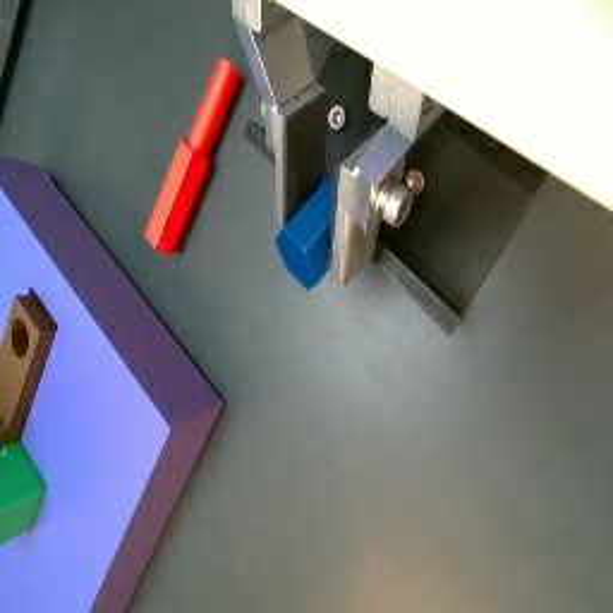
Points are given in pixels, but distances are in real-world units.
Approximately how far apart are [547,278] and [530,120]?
14.0 cm

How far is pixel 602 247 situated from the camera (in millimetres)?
168

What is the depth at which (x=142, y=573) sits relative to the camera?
0.939 feet

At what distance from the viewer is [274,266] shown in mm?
236

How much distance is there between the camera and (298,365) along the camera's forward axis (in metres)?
0.23

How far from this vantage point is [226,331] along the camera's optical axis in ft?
0.82

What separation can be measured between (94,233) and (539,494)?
1.068 ft

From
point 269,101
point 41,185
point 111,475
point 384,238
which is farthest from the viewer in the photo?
point 41,185

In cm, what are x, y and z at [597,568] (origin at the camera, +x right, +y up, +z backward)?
(13.8, -9.0, -17.3)

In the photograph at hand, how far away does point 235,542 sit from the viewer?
25.4 centimetres

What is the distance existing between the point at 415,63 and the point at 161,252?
0.23 m

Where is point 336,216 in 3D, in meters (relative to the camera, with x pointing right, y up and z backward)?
(0.013, 0.024, -0.129)

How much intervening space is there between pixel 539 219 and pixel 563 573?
12.8cm

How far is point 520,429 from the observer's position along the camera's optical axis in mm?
184

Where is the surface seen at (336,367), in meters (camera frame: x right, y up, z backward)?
(0.022, -0.026, -0.221)

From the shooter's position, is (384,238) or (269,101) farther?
(384,238)

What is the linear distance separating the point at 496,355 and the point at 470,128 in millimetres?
85

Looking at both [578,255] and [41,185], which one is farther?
[41,185]

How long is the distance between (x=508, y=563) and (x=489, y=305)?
99 mm

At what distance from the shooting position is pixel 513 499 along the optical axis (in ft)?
0.61

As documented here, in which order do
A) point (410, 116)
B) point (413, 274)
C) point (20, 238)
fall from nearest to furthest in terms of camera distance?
point (410, 116)
point (413, 274)
point (20, 238)

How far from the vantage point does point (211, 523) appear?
26.1cm

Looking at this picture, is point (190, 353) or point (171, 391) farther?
point (190, 353)
